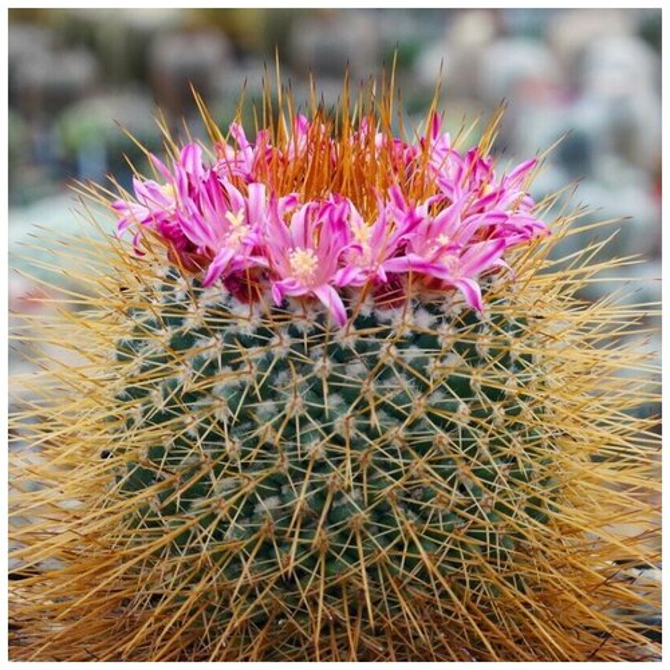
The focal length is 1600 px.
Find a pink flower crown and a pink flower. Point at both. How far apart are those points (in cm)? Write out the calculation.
Pink flower crown: at (332, 223), depth ≈ 24.4 cm
Pink flower: at (310, 255), depth ≈ 24.6 cm
Offset in the image plane ≈ 0.6 cm
Depth offset = 24.6 - 24.4 = 0.2 cm
Distance = √(offset in the image plane² + depth offset²) = √(0.6² + 0.2²) = 0.6 cm
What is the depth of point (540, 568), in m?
0.271
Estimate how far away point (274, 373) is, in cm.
24.8
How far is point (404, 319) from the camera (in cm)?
24.9
